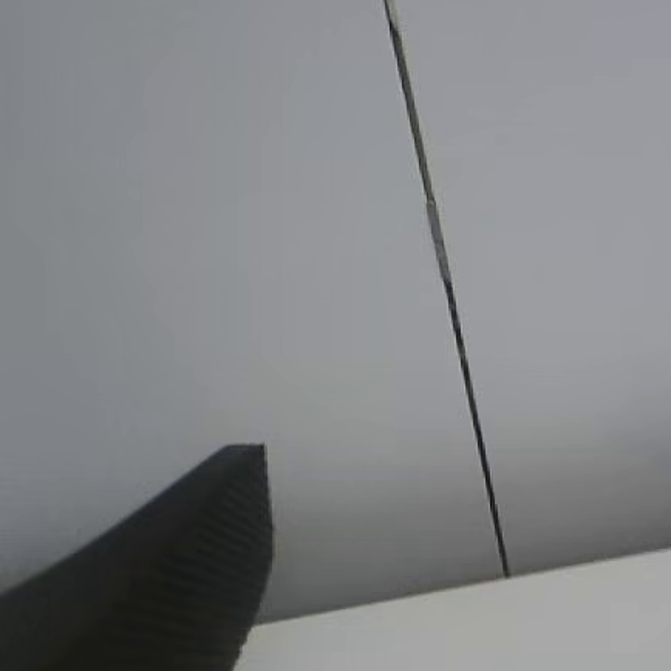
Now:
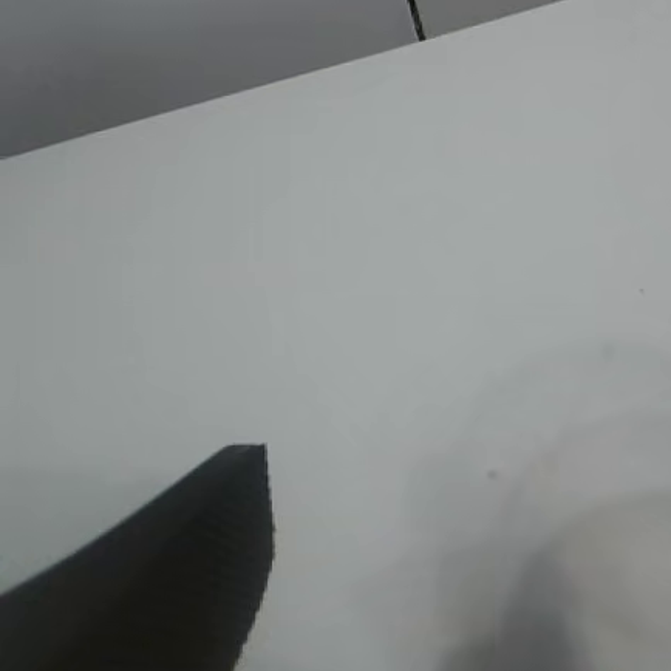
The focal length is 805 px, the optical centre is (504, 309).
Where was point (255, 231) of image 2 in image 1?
out of view
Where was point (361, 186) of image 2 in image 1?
out of view
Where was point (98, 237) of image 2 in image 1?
out of view
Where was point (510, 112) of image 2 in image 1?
out of view
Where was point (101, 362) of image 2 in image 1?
out of view
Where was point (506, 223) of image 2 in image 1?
out of view
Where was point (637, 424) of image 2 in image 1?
out of view
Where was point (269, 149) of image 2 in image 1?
out of view
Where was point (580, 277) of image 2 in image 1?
out of view
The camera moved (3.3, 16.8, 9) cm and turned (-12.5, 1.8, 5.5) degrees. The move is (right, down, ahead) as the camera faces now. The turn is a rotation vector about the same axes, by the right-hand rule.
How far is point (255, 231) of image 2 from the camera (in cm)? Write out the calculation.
Match in image 1: out of view, so can't triangulate
Depth by eye ≈ 29.1 cm
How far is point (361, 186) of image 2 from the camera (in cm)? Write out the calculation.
Match in image 1: out of view, so can't triangulate
Depth by eye ≈ 29.4 cm
